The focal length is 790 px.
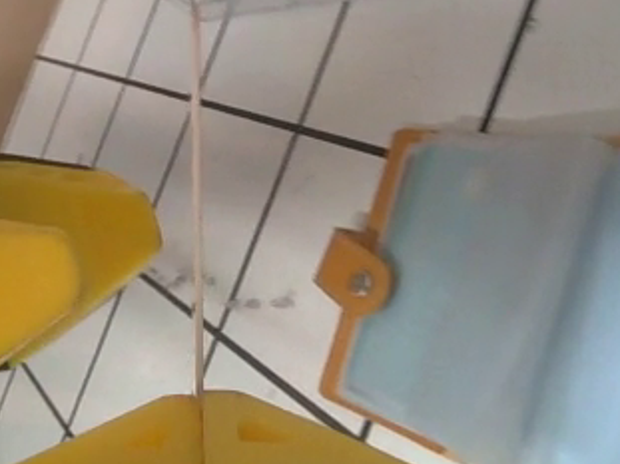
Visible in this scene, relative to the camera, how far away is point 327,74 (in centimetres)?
35.2

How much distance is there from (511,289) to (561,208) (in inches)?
1.09

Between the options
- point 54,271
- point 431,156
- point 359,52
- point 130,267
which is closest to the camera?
point 54,271

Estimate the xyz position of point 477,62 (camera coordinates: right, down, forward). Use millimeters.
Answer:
(60, -61, 290)

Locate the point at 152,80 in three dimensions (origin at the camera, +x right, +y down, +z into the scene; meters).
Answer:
(-0.098, -0.095, 0.480)

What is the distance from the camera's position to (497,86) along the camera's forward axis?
0.281m

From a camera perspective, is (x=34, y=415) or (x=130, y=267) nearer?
(x=130, y=267)

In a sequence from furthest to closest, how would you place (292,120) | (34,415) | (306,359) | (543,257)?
(34,415) > (292,120) > (306,359) > (543,257)

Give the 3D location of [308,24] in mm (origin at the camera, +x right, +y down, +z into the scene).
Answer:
(-1, -99, 373)

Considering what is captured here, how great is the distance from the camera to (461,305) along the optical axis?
0.254 m

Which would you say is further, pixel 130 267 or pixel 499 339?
pixel 499 339

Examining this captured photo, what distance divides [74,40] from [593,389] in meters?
0.504

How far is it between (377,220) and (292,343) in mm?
66

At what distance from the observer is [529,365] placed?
0.231 meters

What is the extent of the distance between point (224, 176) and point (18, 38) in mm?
406

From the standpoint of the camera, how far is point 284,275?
1.112ft

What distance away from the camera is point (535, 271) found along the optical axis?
0.238 m

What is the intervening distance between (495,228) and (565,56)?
0.061 metres

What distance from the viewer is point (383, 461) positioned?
7.7cm

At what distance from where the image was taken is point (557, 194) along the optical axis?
0.244 m

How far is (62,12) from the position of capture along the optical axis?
64.4 centimetres

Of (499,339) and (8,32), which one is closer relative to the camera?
(499,339)

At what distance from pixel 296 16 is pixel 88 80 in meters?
0.238
